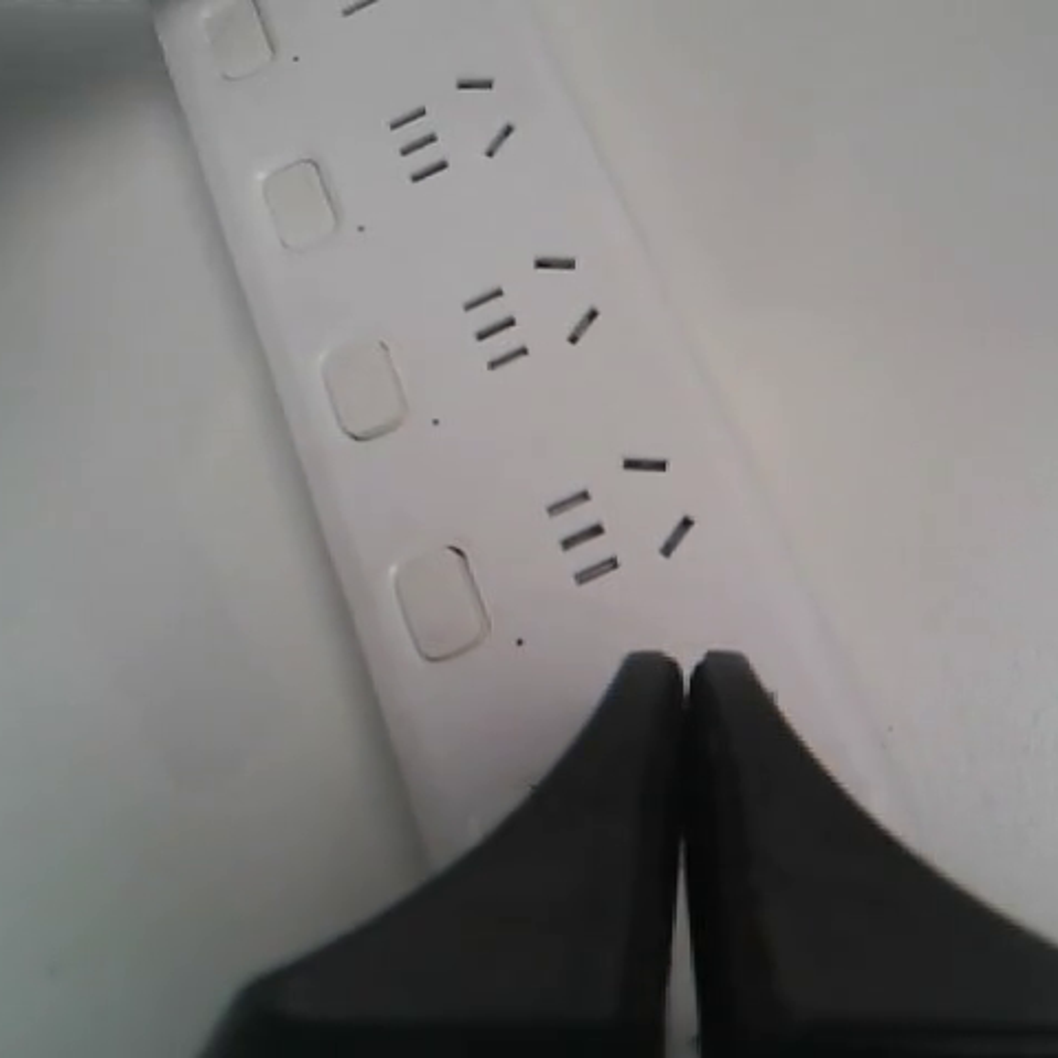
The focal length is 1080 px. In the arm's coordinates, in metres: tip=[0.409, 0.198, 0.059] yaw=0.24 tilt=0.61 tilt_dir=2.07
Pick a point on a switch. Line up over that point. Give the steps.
Switch: at (439, 600)
Where the gripper would land: (744, 770)
Error right in the image ≈ -0.048 m
Error up in the image ≈ 0.027 m
Image right, in the arm's axes = (cos(yaw), sin(yaw)) = (cos(0.24), sin(0.24)) = (0.971, 0.238)
Image up, in the arm's axes = (-sin(yaw), cos(yaw)) = (-0.238, 0.971)
Move = error right × image right + error up × image up = -0.048 × (0.971, 0.238) + 0.027 × (-0.238, 0.971) = (-0.053, 0.015) m
Target = tip + move = (0.409, 0.198) + (-0.053, 0.015) = (0.356, 0.213) m
Length of the move = √((-0.053)² + 0.015²) = 0.055 m
Lined up before moving (within 0.02 m)? 0.055 ≥ 0.02, so no
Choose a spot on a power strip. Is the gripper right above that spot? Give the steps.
Power strip: at (536, 497)
Where the gripper would land: (744, 770)
Error right in the image ≈ -0.032 m
Error up in the image ≈ 0.045 m
Image right, in the arm's axes = (cos(yaw), sin(yaw)) = (cos(0.24), sin(0.24)) = (0.971, 0.238)
Image up, in the arm's axes = (-sin(yaw), cos(yaw)) = (-0.238, 0.971)
Move = error right × image right + error up × image up = -0.032 × (0.971, 0.238) + 0.045 × (-0.238, 0.971) = (-0.042, 0.036) m
Target = tip + move = (0.409, 0.198) + (-0.042, 0.036) = (0.367, 0.234) m
Length of the move = √((-0.042)² + 0.036²) = 0.055 m
Lined up (within 0.02 m)? 0.055 ≥ 0.02, so no
